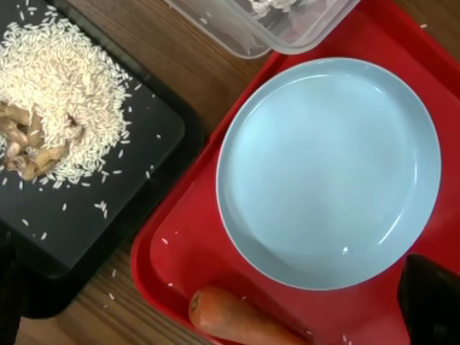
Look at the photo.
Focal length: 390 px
Question: If I flick the light blue plate at x=329, y=169 sideways toward whichever left-or-right border of the image is farthest, does it go left or right? Return JSON.
Answer: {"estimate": "left"}

Question: Which direction, right or left, would a camera pan that heads away from the light blue plate at x=329, y=169? Return JSON.
Answer: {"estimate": "left"}

